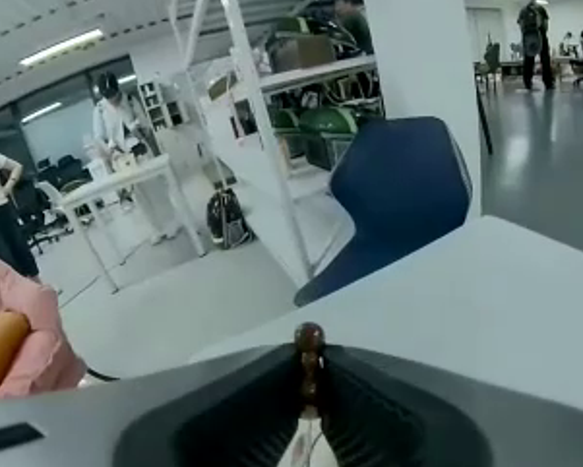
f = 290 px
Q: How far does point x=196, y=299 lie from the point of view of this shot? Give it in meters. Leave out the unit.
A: 1.851
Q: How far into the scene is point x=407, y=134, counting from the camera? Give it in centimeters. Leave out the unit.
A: 83.3
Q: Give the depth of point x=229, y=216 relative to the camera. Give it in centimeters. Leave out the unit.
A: 222.1
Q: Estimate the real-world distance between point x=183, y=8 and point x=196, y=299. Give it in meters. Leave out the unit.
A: 2.209
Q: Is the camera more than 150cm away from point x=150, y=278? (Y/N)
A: Y.
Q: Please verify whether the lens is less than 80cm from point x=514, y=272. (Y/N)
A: Y.
